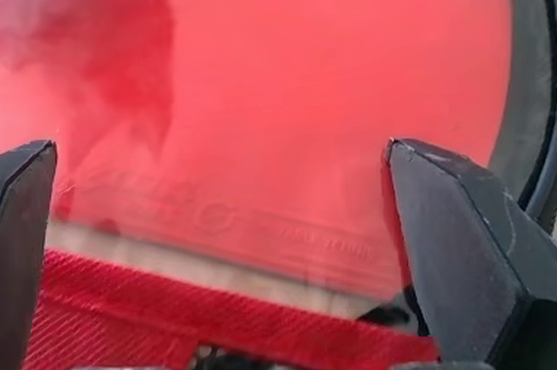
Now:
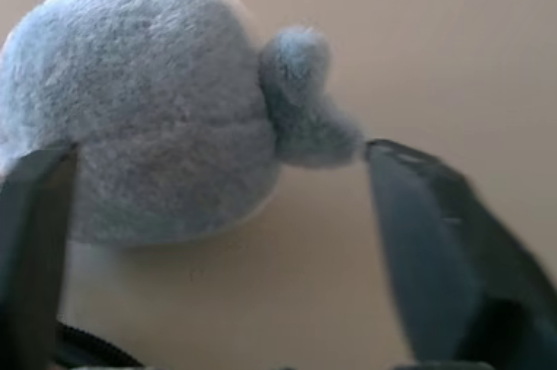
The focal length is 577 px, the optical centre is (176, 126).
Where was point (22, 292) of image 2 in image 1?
on the gripper
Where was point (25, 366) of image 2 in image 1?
on the gripper
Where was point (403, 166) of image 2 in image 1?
on the gripper
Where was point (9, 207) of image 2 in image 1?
on the gripper
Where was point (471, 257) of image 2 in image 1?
on the gripper
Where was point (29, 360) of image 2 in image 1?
on the gripper
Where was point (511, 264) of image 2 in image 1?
on the gripper
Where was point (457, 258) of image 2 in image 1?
on the gripper
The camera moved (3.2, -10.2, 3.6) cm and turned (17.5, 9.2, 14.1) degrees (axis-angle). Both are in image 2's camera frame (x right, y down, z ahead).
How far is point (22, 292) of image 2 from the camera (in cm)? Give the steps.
Same point in image 1: it moves with the camera, so can't triangulate
Depth by eye ≈ 8.4 cm
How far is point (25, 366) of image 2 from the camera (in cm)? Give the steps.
Same point in image 1: it moves with the camera, so can't triangulate
Depth by eye ≈ 8.3 cm
